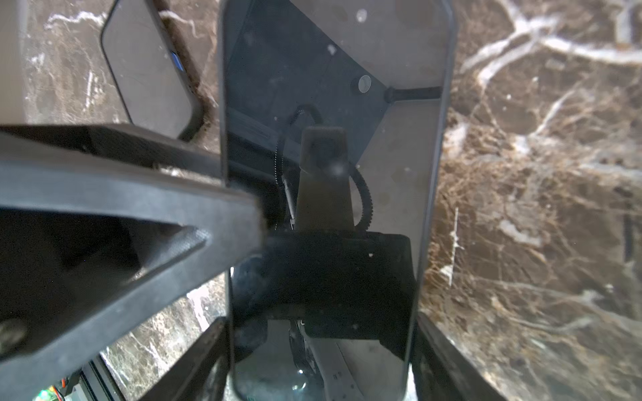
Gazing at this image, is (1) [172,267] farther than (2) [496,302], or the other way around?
(2) [496,302]

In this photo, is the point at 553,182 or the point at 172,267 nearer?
the point at 172,267

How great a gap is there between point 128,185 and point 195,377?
0.056 m

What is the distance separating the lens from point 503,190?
98mm

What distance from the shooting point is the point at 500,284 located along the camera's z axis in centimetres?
9.9

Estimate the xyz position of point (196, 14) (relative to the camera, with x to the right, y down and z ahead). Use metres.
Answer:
(-0.099, -0.137, 0.178)

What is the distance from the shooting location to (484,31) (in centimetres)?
10.0

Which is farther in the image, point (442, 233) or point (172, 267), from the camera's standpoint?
point (442, 233)

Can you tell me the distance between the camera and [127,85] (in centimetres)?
20.7

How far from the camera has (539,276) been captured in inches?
3.68

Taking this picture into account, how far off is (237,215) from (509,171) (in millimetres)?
111

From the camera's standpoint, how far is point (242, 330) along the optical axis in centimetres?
8.7

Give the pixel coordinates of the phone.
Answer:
(313, 69)

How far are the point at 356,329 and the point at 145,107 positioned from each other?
0.764ft

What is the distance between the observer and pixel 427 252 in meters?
0.111

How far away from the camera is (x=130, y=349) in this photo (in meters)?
0.227

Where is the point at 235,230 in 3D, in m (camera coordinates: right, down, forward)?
(-0.024, 0.008, 0.062)

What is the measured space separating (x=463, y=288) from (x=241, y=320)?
0.323 ft
